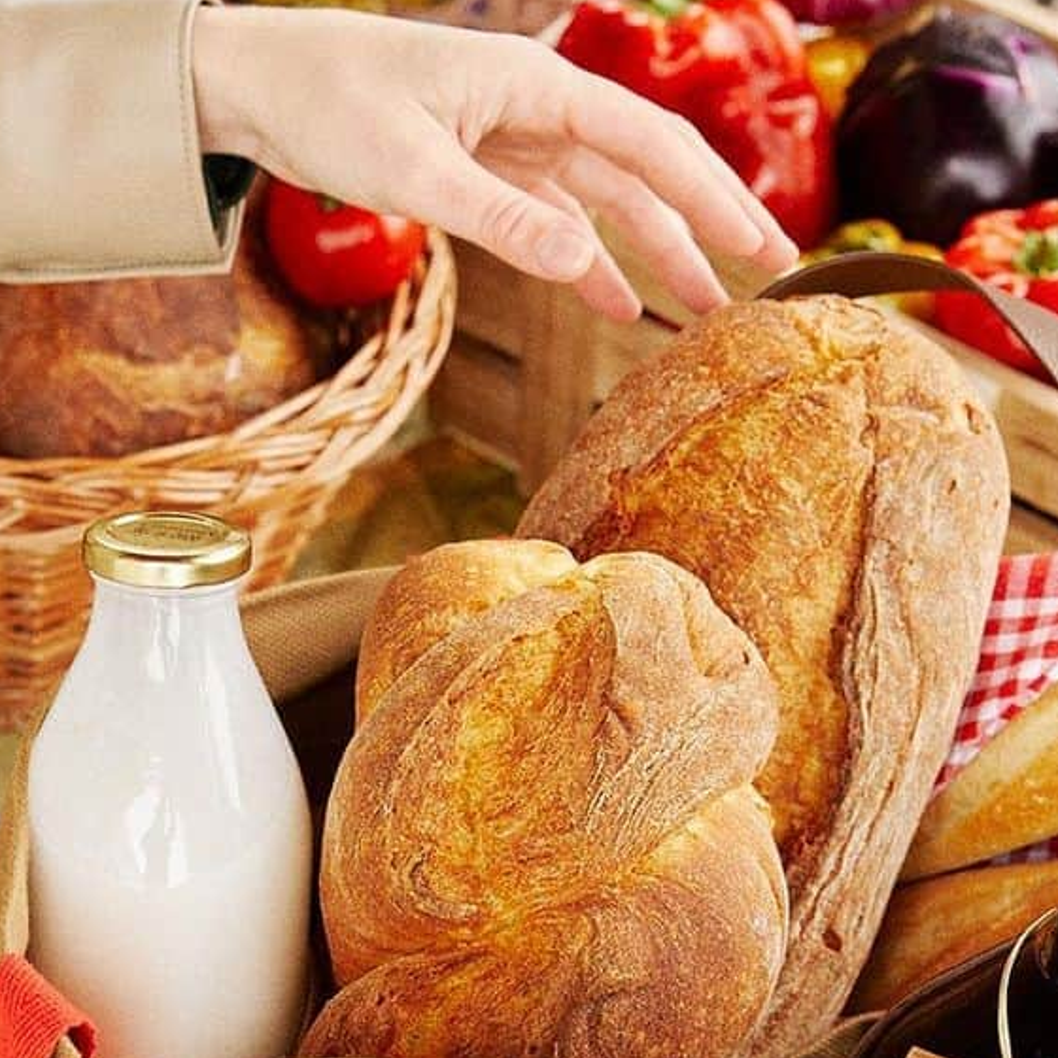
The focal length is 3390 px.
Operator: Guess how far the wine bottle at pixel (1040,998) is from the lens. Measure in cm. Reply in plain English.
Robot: The wine bottle at pixel (1040,998) is at a depth of 103.7 centimetres.
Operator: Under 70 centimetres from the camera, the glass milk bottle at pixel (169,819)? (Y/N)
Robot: N
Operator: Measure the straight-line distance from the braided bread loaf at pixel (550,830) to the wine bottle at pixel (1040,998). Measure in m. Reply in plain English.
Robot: The 3D distance between the braided bread loaf at pixel (550,830) and the wine bottle at pixel (1040,998) comes to 0.165 metres.
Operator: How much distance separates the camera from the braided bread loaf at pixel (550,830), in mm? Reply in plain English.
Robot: The depth of the braided bread loaf at pixel (550,830) is 999 millimetres.
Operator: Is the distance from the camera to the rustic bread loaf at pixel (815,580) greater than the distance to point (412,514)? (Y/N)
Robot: N
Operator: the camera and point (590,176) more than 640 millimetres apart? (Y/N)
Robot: Y
